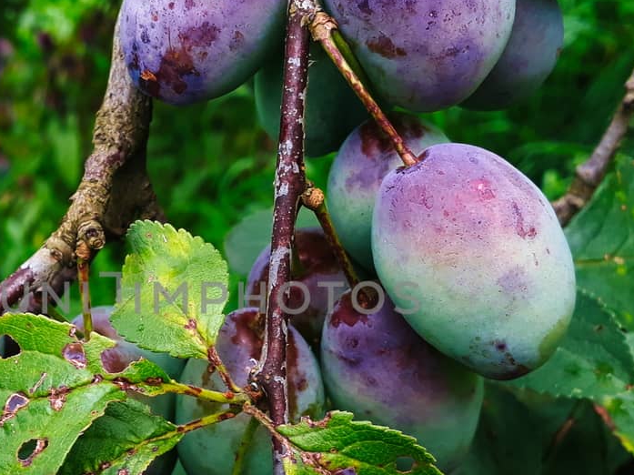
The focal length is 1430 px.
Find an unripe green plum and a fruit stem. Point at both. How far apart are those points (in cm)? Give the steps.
Unripe green plum: pixel (476, 258), depth ≈ 24.5 cm
Fruit stem: pixel (353, 81), depth ≈ 24.3 cm
Offset across the image ≈ 3.7 cm
Depth offset = 24.5 - 24.3 = 0.2 cm
Total distance = sqrt(offset across the image^2 + depth offset^2) = sqrt(3.7^2 + 0.2^2) = 3.7 cm
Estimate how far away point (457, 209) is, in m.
0.247
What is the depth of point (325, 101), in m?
0.284
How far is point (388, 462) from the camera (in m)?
0.235
